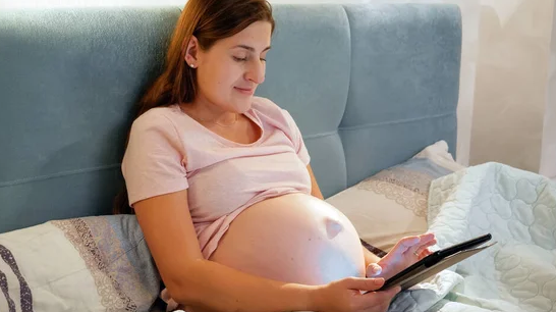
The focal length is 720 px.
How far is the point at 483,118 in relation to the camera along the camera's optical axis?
278 cm

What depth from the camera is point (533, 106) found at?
2611 millimetres

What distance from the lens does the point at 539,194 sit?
5.79 ft

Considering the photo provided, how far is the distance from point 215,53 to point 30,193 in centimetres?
43

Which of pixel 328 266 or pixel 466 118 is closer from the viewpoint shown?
pixel 328 266

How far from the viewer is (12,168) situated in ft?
4.23

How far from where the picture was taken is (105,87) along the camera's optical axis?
1.40 m

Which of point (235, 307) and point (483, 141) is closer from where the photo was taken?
point (235, 307)

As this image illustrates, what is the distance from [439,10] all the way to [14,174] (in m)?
1.34

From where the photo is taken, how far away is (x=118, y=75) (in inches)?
55.6

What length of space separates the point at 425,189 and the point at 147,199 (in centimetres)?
87

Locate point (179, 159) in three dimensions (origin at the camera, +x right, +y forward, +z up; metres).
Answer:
(-0.18, 1.34, -0.01)

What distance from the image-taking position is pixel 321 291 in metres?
1.25

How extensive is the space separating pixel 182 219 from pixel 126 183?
0.43ft

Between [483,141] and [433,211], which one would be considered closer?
[433,211]

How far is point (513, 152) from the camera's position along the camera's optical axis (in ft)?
8.95

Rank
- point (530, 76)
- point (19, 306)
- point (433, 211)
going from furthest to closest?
point (530, 76)
point (433, 211)
point (19, 306)

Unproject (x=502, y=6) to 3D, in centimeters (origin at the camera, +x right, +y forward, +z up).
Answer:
(82, 266, 55)

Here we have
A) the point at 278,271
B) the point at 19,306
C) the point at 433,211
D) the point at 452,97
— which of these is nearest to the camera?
the point at 19,306

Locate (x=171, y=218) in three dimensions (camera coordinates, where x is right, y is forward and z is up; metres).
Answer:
(-0.19, 1.27, -0.11)

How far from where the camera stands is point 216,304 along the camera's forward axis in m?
1.27

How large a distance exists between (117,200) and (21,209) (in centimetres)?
19

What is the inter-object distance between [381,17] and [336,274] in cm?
88
